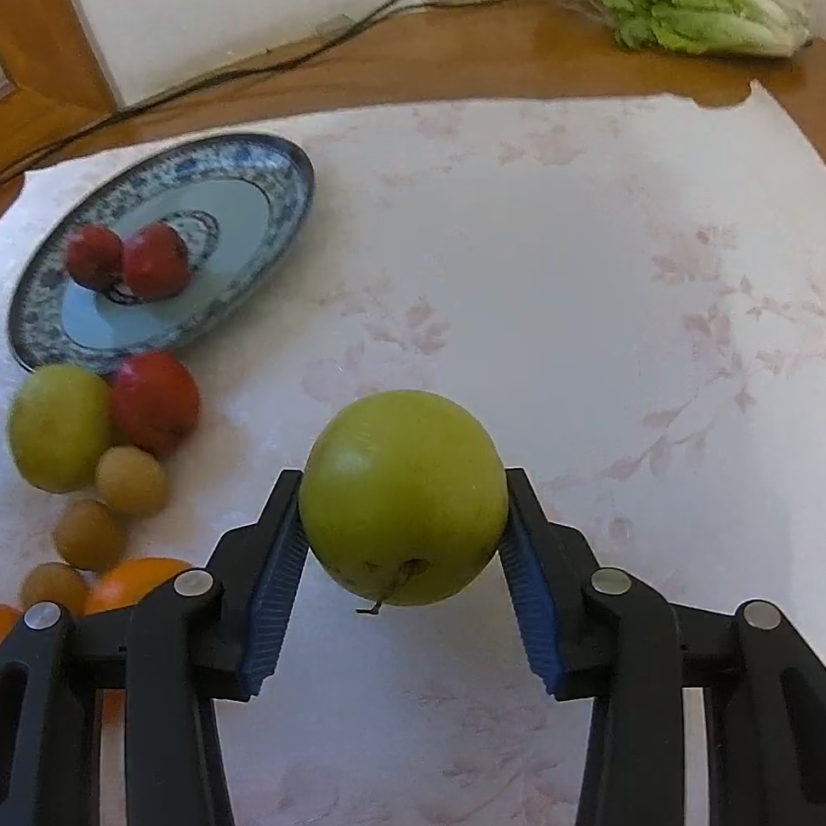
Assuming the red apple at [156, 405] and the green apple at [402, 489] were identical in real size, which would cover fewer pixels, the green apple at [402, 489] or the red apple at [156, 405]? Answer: The red apple.
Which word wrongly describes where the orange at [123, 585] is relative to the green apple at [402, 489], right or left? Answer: Right.
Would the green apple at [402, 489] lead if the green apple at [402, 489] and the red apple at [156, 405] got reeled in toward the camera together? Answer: Yes.
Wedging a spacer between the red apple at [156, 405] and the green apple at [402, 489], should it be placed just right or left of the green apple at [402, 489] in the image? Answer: Left.
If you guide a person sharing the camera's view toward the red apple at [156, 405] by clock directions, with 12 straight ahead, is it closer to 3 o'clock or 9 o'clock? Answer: 9 o'clock.
